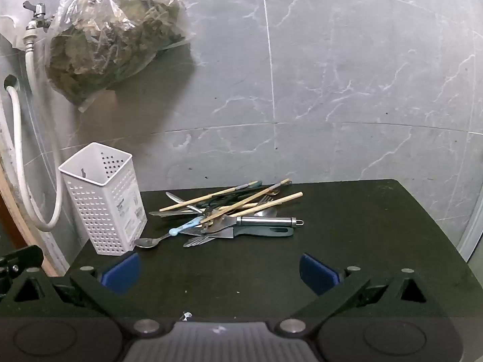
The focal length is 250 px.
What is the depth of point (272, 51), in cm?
41.2
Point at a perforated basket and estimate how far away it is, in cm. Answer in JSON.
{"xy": [115, 220], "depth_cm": 35.3}
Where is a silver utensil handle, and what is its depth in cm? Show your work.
Position in the image: (242, 220)
Edge pixels: (236, 221), (303, 222)
Span in the image = √((303 - 236)² + (222 - 221)²) = 67 px
Actual span ≈ 11.8 cm
Depth = focal length × actual span / span in the image = 250 × 11.8 / 67 = 44.0 cm
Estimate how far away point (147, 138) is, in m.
0.52
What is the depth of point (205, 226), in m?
0.42
